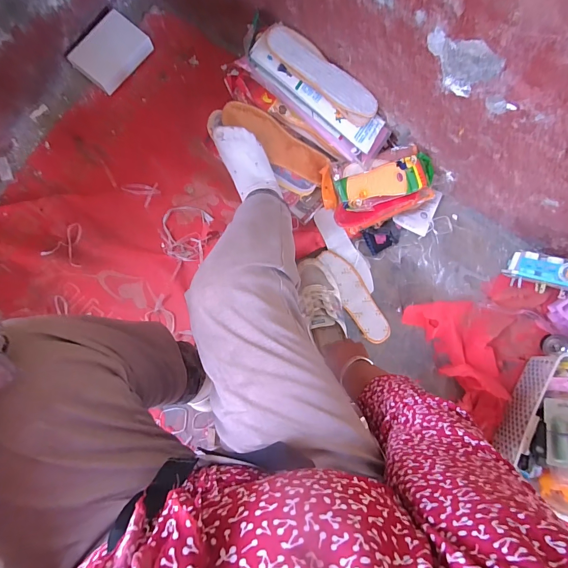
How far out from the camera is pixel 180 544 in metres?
0.180

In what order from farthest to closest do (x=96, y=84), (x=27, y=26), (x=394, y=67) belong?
1. (x=96, y=84)
2. (x=27, y=26)
3. (x=394, y=67)

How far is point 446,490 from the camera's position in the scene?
0.786ft

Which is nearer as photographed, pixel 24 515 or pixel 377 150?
pixel 24 515

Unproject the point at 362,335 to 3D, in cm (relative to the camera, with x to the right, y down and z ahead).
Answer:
(17.4, 11.5, 75.8)

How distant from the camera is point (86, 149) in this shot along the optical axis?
0.768 m

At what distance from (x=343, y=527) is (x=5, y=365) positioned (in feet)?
0.867

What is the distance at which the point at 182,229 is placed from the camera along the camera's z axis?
0.757m

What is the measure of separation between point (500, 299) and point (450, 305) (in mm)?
109

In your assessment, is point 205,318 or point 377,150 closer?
point 205,318

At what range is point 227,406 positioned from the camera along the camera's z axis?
0.362 m

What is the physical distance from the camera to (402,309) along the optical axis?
766mm

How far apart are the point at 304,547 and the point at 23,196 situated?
34.39 inches

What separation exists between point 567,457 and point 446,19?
2.616ft

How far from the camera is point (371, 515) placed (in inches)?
8.17

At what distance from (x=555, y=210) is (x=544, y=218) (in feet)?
0.124

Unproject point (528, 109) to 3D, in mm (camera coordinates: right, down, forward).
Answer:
(372, -266, 511)

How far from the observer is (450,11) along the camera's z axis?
45.4cm

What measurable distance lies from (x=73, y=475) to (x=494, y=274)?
0.852 meters

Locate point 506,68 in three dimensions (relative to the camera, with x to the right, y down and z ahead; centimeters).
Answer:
(31.4, -30.3, 47.4)

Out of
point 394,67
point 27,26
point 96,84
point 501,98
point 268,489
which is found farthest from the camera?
point 96,84

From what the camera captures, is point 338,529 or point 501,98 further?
point 501,98

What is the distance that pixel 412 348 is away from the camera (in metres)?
0.758
